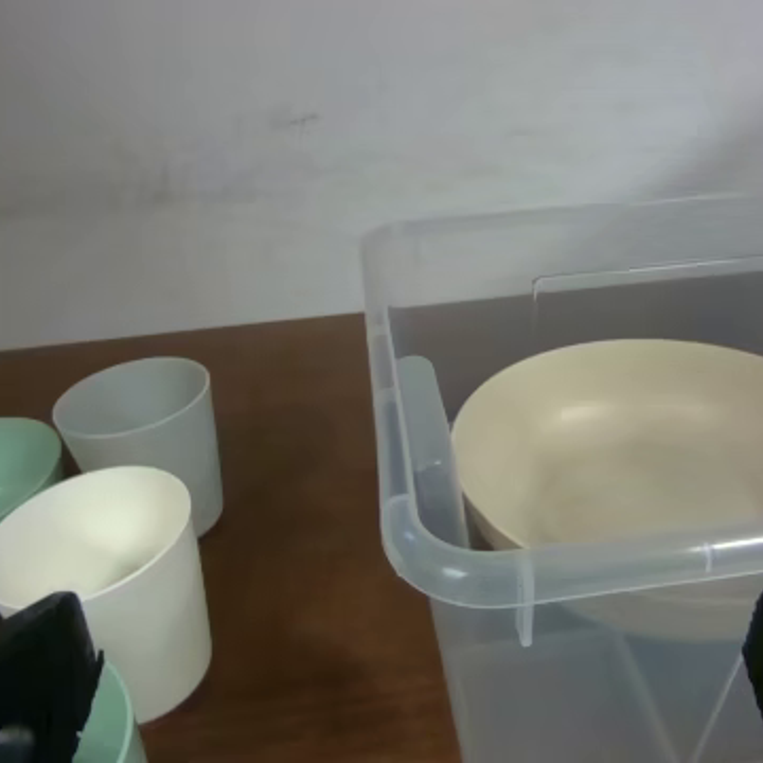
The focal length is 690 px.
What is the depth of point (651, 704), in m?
0.205
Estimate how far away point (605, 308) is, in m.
0.412
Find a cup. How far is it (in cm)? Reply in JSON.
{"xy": [132, 410], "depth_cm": 37.2}
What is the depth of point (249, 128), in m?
0.537
